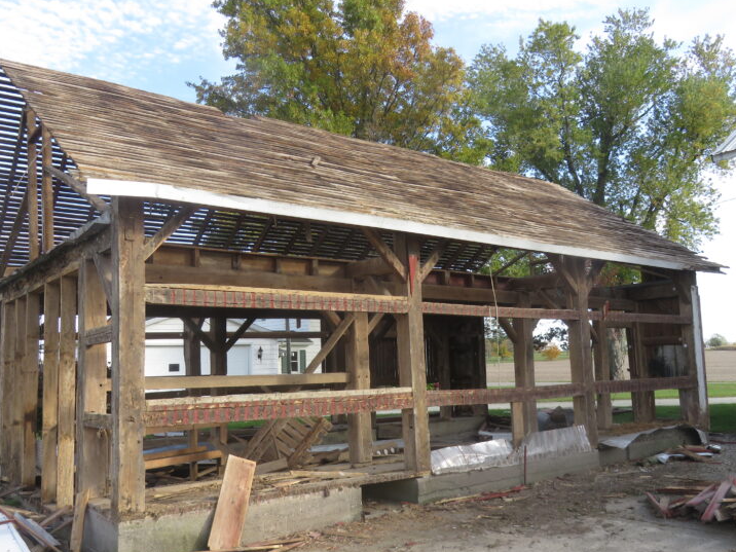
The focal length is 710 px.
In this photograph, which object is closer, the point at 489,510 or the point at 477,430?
the point at 489,510

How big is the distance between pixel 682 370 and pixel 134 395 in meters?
11.0

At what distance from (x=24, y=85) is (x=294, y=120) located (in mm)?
16545

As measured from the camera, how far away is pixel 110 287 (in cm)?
683

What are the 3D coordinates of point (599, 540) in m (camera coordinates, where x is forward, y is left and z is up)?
(7.09, -2.33, -2.66)

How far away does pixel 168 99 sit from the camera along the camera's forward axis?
10.5m

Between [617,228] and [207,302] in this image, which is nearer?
[207,302]

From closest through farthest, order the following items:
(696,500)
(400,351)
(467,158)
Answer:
(696,500) < (400,351) < (467,158)

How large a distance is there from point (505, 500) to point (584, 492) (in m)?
1.16

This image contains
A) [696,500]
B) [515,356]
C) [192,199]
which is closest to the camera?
[192,199]

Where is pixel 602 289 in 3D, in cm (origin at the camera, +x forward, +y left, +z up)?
(1455, -482, -28)

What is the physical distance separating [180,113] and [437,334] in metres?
9.45

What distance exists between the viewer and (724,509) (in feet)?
24.0

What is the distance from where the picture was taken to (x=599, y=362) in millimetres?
14842

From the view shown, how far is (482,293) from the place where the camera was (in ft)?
45.0

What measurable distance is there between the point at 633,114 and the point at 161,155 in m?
24.8

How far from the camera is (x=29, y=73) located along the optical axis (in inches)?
352

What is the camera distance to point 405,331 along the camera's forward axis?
901 cm

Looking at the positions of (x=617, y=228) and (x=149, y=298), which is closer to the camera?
(x=149, y=298)

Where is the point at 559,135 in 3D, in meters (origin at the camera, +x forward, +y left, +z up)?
(28.72, -7.74, 5.69)

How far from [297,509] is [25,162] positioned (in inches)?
263

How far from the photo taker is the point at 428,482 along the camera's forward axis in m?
8.88

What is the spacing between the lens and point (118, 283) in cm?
658
